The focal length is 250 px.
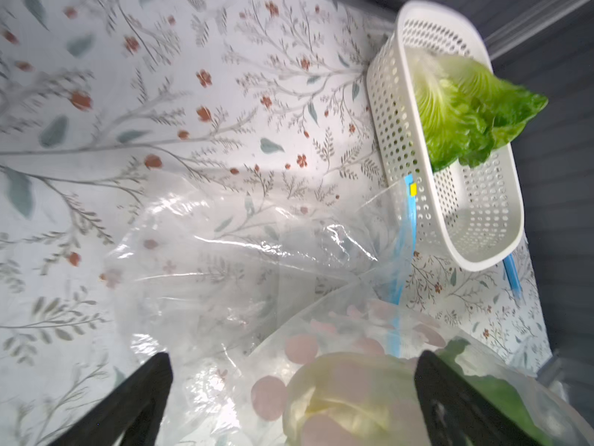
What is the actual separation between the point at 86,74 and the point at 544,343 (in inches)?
36.65

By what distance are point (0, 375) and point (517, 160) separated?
0.930 metres

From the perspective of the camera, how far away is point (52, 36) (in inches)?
8.39

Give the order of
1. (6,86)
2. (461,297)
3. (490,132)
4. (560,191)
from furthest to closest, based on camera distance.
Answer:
(560,191) > (461,297) > (490,132) > (6,86)

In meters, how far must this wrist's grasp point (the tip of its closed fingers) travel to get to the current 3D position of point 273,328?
0.199

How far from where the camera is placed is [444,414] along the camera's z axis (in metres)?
0.081

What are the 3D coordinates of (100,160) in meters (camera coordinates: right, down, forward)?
(-0.178, -0.053, 0.221)

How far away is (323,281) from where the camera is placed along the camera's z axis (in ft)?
1.053

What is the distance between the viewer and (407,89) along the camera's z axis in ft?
1.023

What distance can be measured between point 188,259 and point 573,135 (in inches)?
31.41

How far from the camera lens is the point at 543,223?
606 mm

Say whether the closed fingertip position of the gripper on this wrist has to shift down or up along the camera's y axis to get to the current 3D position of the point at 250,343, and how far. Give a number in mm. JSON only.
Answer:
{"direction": "down", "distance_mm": 71}

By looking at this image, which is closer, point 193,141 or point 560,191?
point 193,141

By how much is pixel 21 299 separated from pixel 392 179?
1.380 feet

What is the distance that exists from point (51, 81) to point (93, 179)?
0.085 m

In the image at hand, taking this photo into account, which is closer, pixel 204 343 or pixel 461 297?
pixel 204 343

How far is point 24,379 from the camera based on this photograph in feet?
0.601

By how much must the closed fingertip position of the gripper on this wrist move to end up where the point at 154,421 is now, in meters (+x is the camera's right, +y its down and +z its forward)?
(-0.046, 0.012, -0.012)

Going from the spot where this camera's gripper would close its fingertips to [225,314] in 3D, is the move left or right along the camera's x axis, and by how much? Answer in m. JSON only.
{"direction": "left", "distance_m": 0.073}

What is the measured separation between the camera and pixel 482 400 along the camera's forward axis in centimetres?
7.1

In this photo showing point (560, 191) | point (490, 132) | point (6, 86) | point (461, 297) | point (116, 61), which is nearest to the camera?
point (6, 86)

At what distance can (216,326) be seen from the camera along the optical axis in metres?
0.253

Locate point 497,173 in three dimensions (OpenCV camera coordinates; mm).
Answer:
(344, -80, 436)

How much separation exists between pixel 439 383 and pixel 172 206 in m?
0.245

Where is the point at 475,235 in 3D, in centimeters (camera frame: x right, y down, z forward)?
(31.1, 2.0, 44.3)

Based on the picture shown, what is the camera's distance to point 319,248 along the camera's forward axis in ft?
1.064
